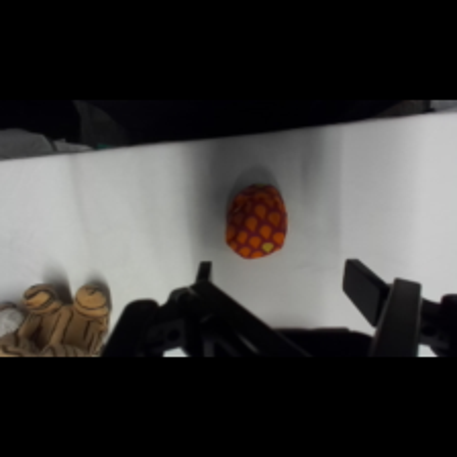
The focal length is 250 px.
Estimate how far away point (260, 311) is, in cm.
28.8
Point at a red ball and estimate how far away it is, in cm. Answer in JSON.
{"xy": [256, 221], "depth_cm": 21.4}
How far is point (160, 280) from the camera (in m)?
0.279
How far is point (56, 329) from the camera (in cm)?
24.8
